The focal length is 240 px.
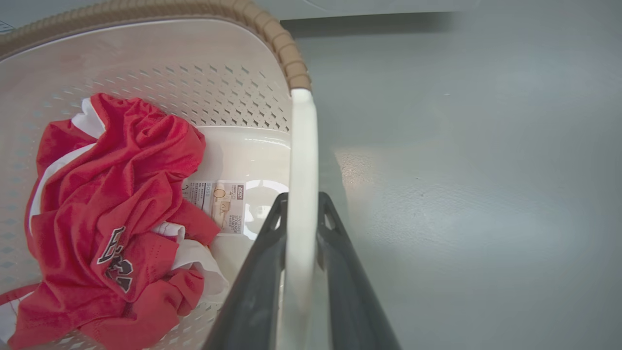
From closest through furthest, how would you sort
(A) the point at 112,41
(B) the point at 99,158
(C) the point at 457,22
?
(A) the point at 112,41 → (B) the point at 99,158 → (C) the point at 457,22

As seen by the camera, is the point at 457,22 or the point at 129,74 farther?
the point at 457,22

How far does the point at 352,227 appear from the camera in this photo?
0.24 m

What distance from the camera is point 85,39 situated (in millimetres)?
155

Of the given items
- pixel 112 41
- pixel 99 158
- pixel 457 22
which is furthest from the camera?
pixel 457 22

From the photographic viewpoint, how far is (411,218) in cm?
23.3

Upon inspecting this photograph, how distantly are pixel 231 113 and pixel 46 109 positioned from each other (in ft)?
0.52

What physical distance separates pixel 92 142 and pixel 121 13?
0.400ft

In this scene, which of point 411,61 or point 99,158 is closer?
point 99,158

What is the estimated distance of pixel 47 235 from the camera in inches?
6.54

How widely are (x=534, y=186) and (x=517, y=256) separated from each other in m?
0.07

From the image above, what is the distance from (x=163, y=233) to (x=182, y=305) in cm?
5.6

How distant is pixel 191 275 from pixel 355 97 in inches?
9.15

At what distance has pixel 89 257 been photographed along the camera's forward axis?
0.545 ft

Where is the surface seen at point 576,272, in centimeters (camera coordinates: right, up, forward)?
(23.0, -6.9, 19.7)

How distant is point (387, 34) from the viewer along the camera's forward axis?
266 millimetres

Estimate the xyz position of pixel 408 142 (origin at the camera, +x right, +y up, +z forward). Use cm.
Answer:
(9.9, 5.3, 24.5)

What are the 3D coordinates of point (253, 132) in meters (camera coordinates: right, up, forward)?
(-0.055, 0.059, 0.231)

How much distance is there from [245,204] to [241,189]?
0.050ft

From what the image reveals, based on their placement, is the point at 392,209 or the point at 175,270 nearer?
the point at 175,270

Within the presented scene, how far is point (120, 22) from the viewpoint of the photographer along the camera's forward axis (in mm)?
145

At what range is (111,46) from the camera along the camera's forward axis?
16.1 cm

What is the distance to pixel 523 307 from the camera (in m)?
0.20
